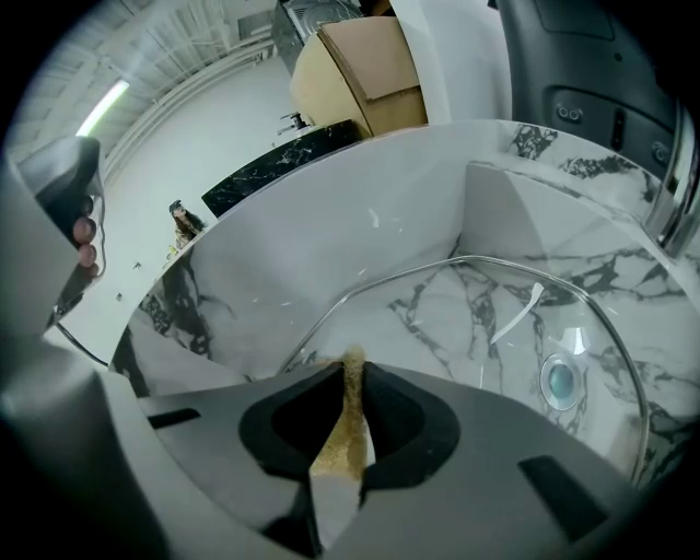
Q1. Estimate the distance between the camera and the spot at pixel 255,225. Report lengths in inches. A rough figure will do.
A1. 3 inches

Q2. Say the depth of the spot at pixel 287,135. Report lengths in inches. A rough figure will do.
A2. 14 inches

Q3. For my depth test, please say which of the spot at pixel 385,254 and the spot at pixel 430,393 is the farther object.
A3. the spot at pixel 385,254

